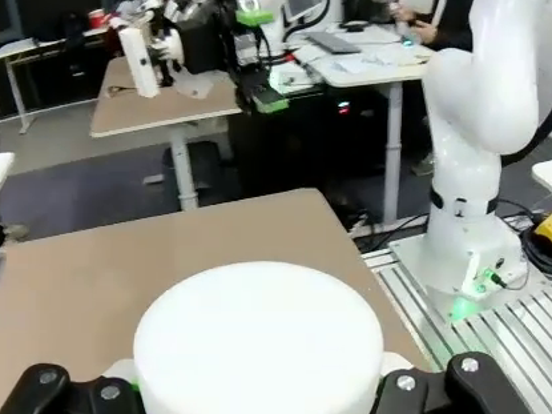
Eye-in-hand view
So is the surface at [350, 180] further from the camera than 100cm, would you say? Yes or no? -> yes
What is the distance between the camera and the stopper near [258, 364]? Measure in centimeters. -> 10cm
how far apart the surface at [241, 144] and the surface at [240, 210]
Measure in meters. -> 1.23m
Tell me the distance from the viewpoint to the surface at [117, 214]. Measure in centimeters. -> 259cm
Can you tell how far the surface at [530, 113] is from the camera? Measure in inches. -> 23in
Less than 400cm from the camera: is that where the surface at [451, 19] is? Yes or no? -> yes
